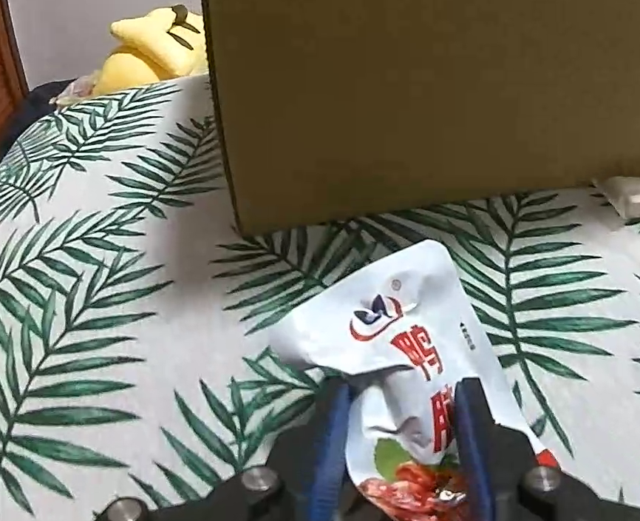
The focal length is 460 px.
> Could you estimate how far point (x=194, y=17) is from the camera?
93.6 centimeters
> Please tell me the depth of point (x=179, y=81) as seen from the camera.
35.4 centimeters
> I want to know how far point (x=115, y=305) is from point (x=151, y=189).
8.3 centimeters
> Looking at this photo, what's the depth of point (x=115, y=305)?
18.1 centimeters
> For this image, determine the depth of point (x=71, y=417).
14.3 centimeters
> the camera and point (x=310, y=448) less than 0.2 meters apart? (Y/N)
Y
